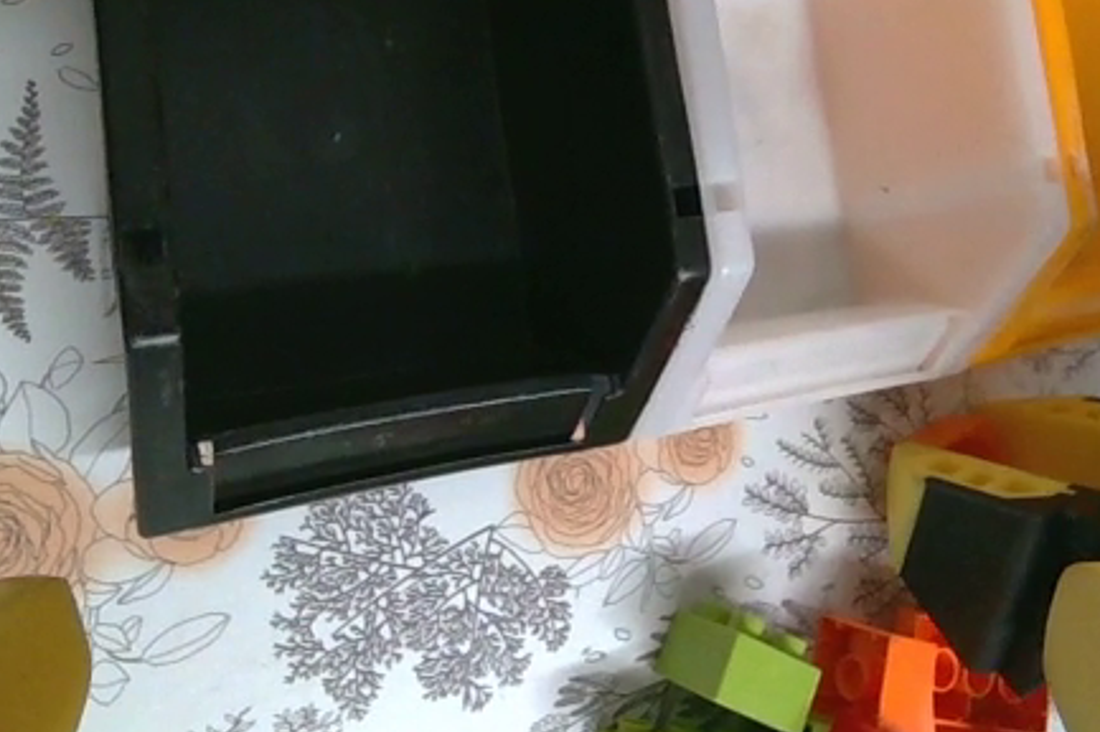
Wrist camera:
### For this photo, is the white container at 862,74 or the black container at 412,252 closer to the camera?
the black container

